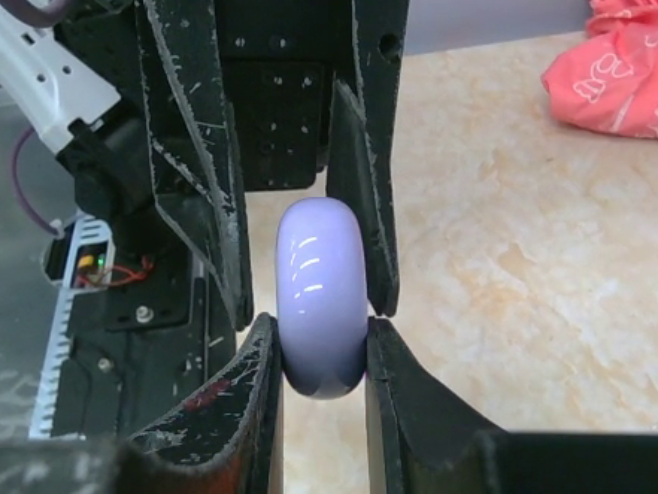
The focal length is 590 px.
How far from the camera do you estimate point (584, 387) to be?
1.382 feet

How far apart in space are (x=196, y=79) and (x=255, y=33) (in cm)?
3.7

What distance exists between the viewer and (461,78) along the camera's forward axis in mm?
668

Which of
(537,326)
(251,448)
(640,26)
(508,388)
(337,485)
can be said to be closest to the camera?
(251,448)

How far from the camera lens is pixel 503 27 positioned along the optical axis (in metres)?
0.767

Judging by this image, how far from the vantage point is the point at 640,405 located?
0.408 m

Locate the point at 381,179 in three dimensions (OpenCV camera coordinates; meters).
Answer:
(0.015, -0.020, 0.171)

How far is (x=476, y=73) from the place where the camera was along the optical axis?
2.203ft

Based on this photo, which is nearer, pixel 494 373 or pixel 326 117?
pixel 326 117

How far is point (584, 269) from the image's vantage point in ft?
1.595

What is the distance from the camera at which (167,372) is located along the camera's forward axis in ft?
1.529

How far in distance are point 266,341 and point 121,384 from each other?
1.232ft

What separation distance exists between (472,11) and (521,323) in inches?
18.30

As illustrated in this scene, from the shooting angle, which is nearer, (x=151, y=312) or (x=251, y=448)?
(x=251, y=448)

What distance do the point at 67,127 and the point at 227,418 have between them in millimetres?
384

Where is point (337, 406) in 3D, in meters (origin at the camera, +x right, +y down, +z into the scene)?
(0.007, 0.119, 0.435)

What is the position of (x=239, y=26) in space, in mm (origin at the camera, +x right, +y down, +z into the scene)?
(-28, -70, 186)

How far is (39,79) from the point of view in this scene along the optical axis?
0.403 meters

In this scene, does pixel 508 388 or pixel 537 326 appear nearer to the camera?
pixel 508 388

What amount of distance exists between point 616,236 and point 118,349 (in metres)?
0.435

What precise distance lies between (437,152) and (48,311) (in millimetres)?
393

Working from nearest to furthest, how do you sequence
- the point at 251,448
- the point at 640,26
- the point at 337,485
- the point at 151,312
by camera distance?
the point at 251,448 < the point at 337,485 < the point at 151,312 < the point at 640,26

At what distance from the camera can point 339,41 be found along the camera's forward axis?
0.634 feet
